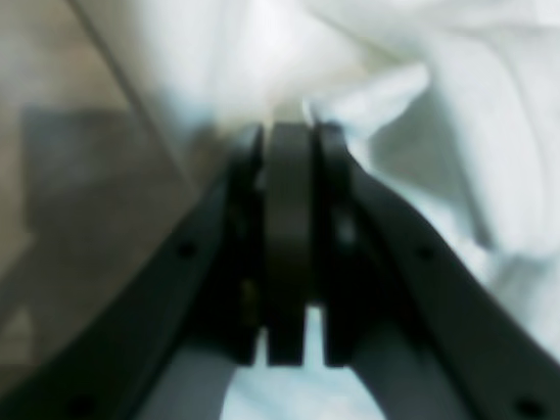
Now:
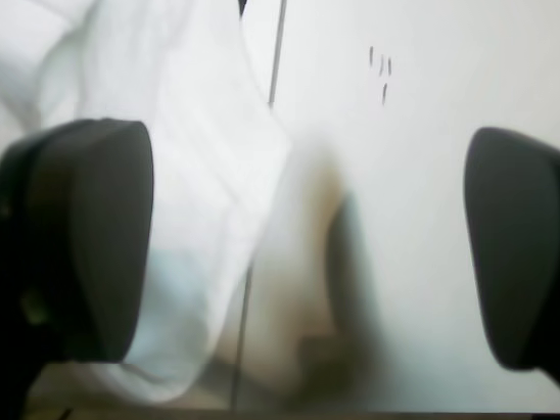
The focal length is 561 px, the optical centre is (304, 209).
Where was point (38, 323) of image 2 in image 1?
on the gripper
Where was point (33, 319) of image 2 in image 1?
on the gripper
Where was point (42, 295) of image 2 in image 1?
on the gripper
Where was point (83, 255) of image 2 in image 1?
on the gripper
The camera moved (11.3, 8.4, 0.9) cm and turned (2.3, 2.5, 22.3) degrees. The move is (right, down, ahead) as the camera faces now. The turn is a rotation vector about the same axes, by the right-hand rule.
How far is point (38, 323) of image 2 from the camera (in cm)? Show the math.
Match in image 1: it moves with the camera, so can't triangulate
Depth ≈ 7.9 cm
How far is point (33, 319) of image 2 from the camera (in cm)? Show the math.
Match in image 1: it moves with the camera, so can't triangulate
Depth ≈ 7.8 cm
